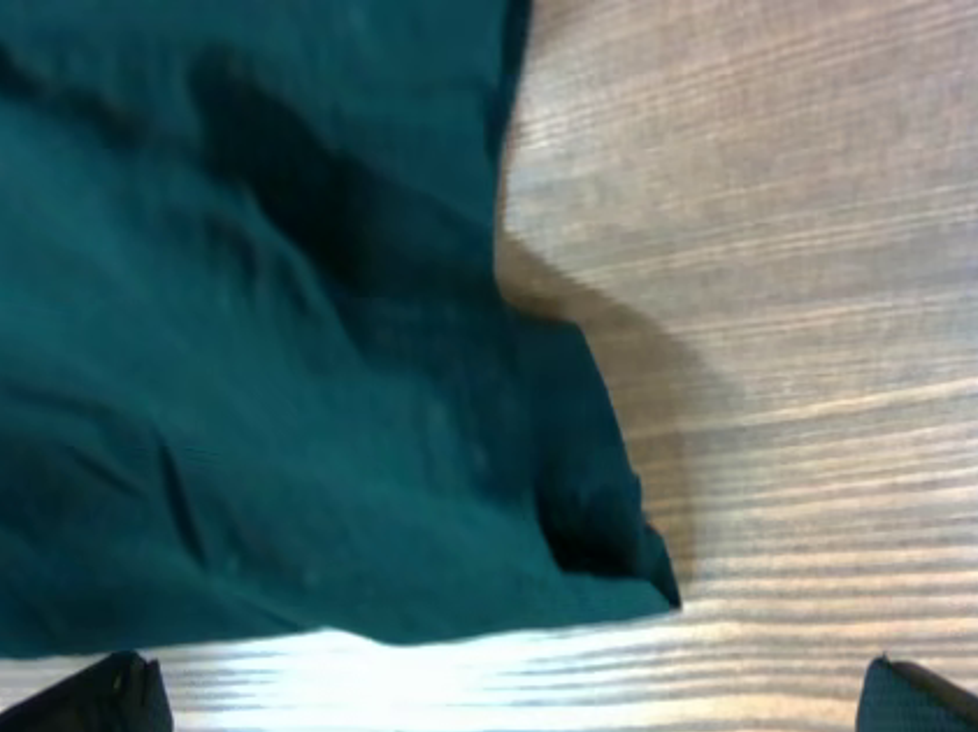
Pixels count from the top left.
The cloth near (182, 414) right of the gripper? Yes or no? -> no
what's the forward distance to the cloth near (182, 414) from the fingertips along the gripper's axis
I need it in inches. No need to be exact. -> 7
